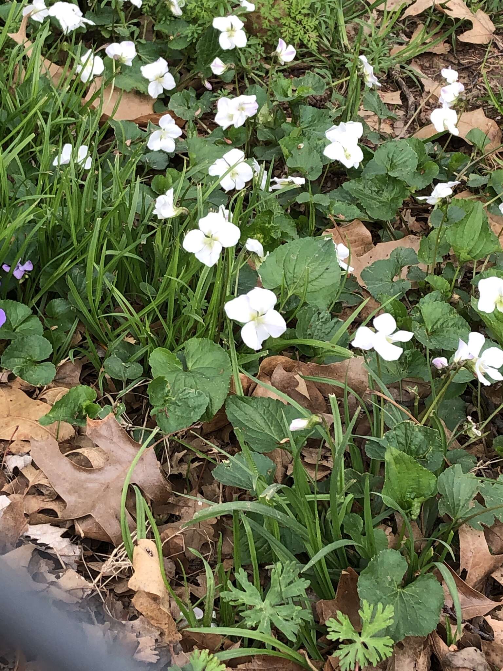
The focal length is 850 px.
the green leaf at x=402, y=597 width estimate ... 0.04 meters
the white violet flower at x=256, y=316 width estimate ... 0.03 meters
the decayed leaf fragment at x=102, y=478 width estimate ... 0.07 meters
far object the green leaf at x=402, y=597 vs the cluster of white flowers at x=447, y=103 ... the cluster of white flowers
lens-to-decayed leaf fragment at x=102, y=478 distance ... 0.44 meters
